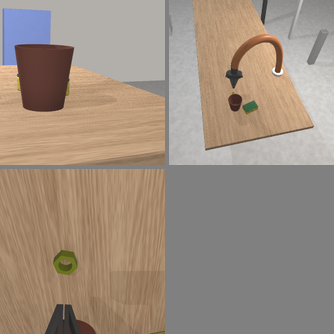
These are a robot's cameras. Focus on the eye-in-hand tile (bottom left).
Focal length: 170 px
The nut seen at <63, 267> — how far ahead of the fingertips along the approach axis?
a: 181 millimetres
b: 326 millimetres
c: 56 millimetres
d: 101 millimetres
Answer:
c
